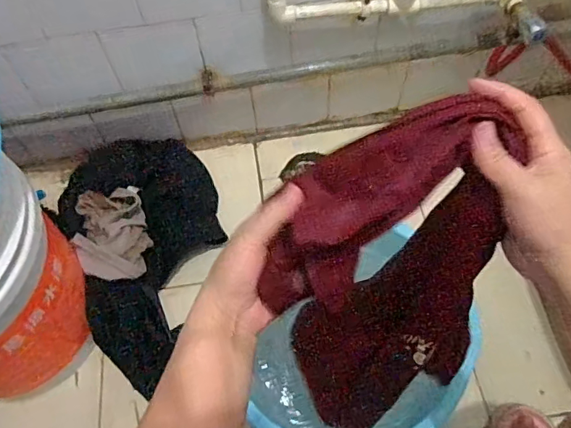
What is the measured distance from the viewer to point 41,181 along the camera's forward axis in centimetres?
93.0

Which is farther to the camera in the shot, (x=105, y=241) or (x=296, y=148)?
(x=296, y=148)

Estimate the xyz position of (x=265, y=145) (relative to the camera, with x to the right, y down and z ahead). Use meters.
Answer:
(-0.041, -0.142, 0.962)

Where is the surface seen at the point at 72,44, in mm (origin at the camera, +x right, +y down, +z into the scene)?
(-337, -269, 739)

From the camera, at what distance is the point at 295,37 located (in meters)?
0.772

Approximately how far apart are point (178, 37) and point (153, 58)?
0.204 feet

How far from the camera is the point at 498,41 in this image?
745 mm

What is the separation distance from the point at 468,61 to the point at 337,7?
0.824 feet

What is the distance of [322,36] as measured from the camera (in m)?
0.786

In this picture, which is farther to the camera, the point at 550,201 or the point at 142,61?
the point at 142,61

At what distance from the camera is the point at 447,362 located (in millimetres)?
505

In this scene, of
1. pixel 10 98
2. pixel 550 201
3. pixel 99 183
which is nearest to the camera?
pixel 550 201

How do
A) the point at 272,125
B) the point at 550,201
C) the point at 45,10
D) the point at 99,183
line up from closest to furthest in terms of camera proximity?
the point at 550,201 → the point at 45,10 → the point at 99,183 → the point at 272,125

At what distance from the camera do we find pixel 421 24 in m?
0.796

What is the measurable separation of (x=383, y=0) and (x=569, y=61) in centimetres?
28.4

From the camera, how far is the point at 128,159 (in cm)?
87.9

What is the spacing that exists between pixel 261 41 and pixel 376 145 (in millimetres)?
495

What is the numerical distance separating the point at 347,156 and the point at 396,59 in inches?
22.81

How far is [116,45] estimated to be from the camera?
748 mm

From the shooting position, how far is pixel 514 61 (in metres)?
0.749

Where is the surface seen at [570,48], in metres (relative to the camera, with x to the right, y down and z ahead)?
(0.407, -0.236, 0.666)

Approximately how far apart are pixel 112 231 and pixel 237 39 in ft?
1.212
